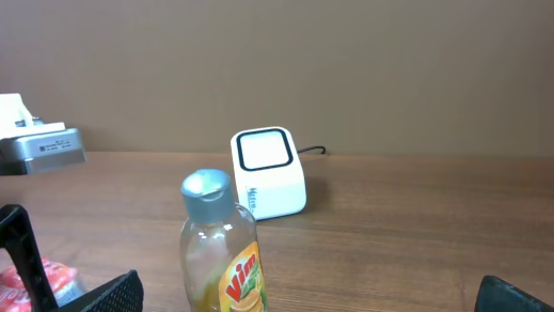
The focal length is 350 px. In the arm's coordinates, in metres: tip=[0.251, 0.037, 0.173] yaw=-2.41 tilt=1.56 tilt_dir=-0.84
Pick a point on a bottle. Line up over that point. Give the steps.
Bottle: at (233, 267)
Where the gripper would land: below the image
Offset right in the image ≈ -0.058 m
Offset up in the image ≈ 0.111 m
Image right, in the arm's axes = (cos(yaw), sin(yaw)) = (cos(-2.41), sin(-2.41)) = (-0.744, -0.668)
Image up, in the arm's axes = (-sin(yaw), cos(yaw)) = (0.668, -0.744)
Move = offset right × image right + offset up × image up = -0.058 × (-0.744, -0.668) + 0.111 × (0.668, -0.744) = (0.117, -0.044) m
Goal = tip + move = (0.251, 0.037) + (0.117, -0.044) = (0.368, -0.007) m
Distance to move = √(0.117² + (-0.044)²) = 0.125 m
Lined up before the move (within 0.02 m)? 0.125 ≥ 0.02, so no
